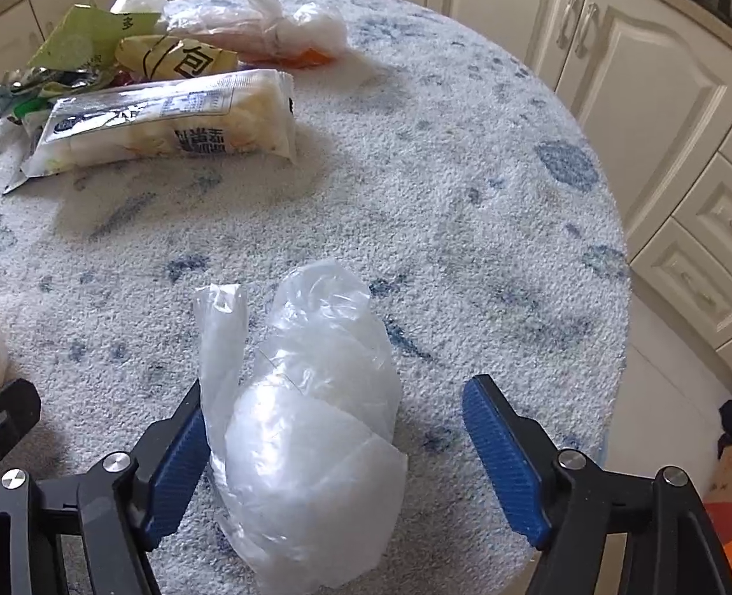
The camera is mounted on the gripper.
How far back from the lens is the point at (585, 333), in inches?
5.3
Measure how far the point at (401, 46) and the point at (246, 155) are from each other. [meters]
0.152
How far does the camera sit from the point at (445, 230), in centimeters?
15.5
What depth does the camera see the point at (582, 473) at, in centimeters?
6.8
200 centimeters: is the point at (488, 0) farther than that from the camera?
No
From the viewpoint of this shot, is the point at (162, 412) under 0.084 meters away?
No
